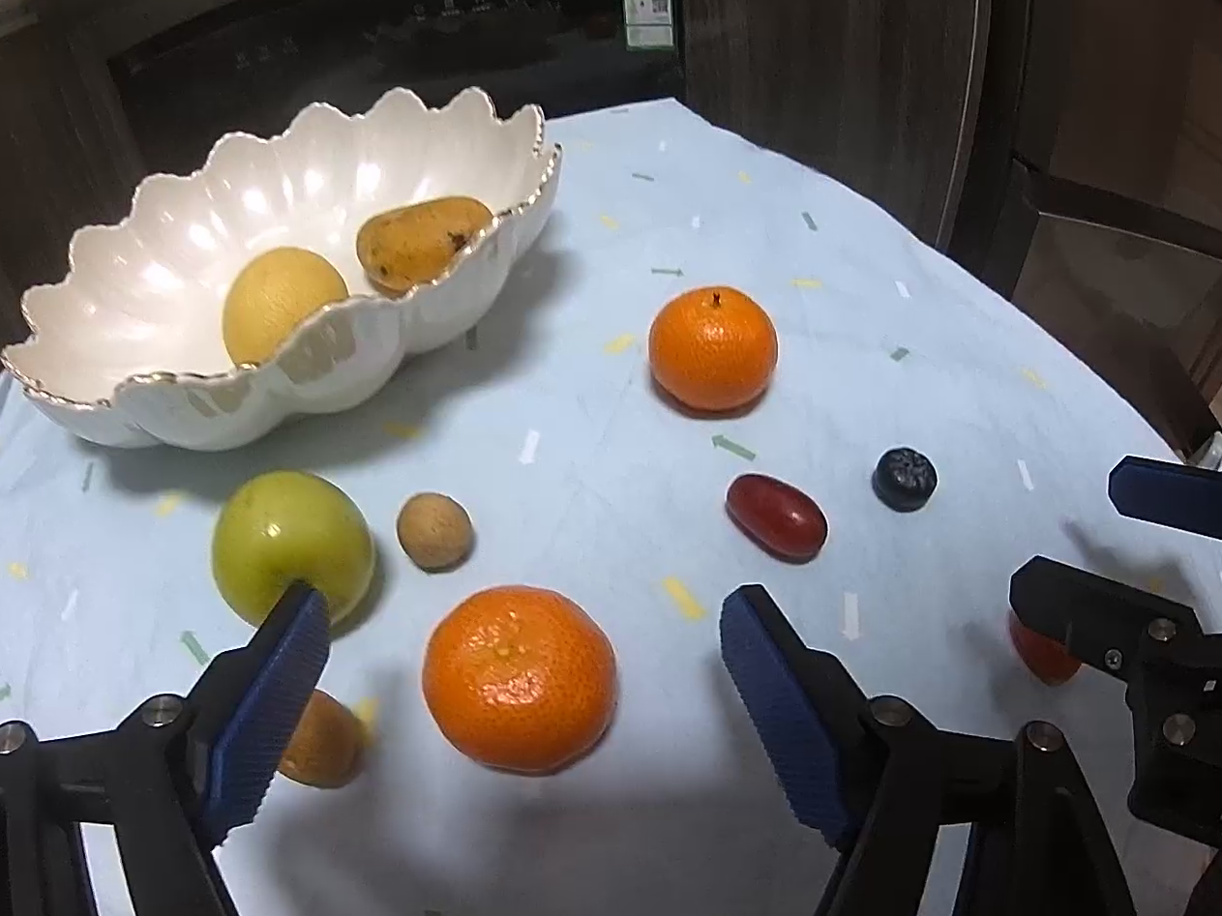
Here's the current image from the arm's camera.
**Guess how far the pale blue cloth is from the lens.
A) 40.7 inches
B) 19.0 inches
C) 4.2 inches
D) 8.9 inches**
C

**Could you estimate how far the tan longan is from the camera?
A) 6.7 inches
B) 3.5 inches**
A

**Of the blueberry and the speckled mango-like fruit at (425, 243), which is a longer way from the camera?
A) the blueberry
B) the speckled mango-like fruit**
B

